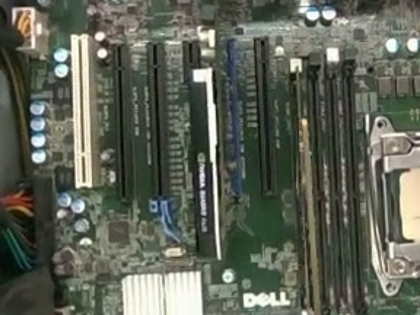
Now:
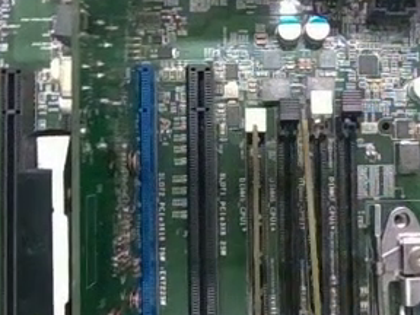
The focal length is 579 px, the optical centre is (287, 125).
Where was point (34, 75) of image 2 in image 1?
[164, 46]
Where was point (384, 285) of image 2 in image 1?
[372, 162]
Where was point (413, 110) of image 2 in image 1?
[386, 60]
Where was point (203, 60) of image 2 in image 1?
[262, 34]
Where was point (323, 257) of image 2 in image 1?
[336, 147]
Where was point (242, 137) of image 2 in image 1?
[286, 78]
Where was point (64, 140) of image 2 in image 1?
[209, 71]
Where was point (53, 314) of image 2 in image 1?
[209, 150]
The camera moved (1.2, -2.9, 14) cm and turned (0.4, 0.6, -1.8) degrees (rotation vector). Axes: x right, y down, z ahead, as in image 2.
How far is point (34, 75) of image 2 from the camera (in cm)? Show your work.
Match in image 1: (164, 46)
Lens distortion: small
Without the rotation = (164, 46) rotated by (-0.4, -0.6, 1.8) degrees = (160, 46)
Parallax in x = 160 - 34 = 126 px
Pixels from centre = 160 - 287 = -127 px
Depth = (focal length × move right - pixels from centre × move ahead) / parallax = (579 × 1.2 - (-127) × 14) / 126 = (694.8 - (-1778)) / 126 = 2472.8 / 126 = 19.6 cm
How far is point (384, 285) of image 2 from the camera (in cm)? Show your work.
Match in image 1: (372, 162)
Lens distortion: small
Without the rotation = (372, 162) rotated by (-0.4, -0.6, 1.8) degrees = (365, 169)
Parallax in y = 169 - 285 = -116 px
Pixels from centre = 169 - 125 = 44 px
Depth = (focal length × move down - pixels from centre × move ahead) / parallax = (579 × (-2.9) - 44 × 14) / (-116) = (-1679.1 - 616) / (-116) = -2295.1 / (-116) = 19.8 cm
